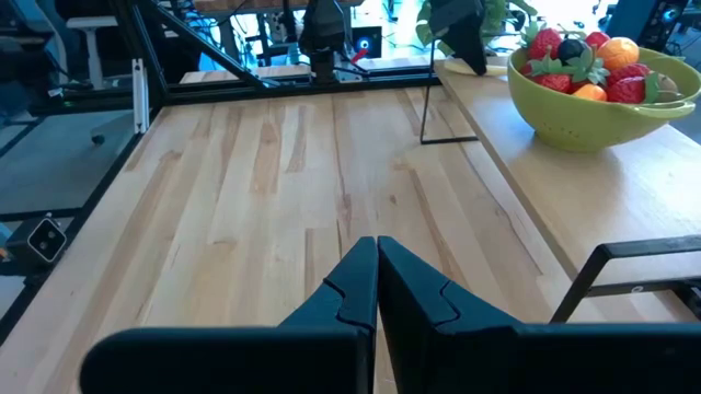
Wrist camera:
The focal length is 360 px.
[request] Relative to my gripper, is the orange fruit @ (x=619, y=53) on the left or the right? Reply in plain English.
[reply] To center on the orange fruit @ (x=619, y=53), the arm must translate right.
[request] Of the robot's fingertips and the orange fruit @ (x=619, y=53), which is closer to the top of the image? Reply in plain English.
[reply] The orange fruit @ (x=619, y=53) is closer to the top edge than the robot's fingertips.
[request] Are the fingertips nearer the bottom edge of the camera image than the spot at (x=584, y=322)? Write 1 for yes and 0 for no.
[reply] 0.
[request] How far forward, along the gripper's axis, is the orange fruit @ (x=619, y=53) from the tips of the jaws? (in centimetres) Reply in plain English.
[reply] Depth-wise, along the approach, the orange fruit @ (x=619, y=53) lies in front of the fingers by 21.7 cm.
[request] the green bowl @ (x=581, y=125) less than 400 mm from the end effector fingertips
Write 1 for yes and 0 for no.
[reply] 1
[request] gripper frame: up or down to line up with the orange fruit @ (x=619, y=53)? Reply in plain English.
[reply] To aim directly at the orange fruit @ (x=619, y=53), the end effector must shift, in its own frame, up.
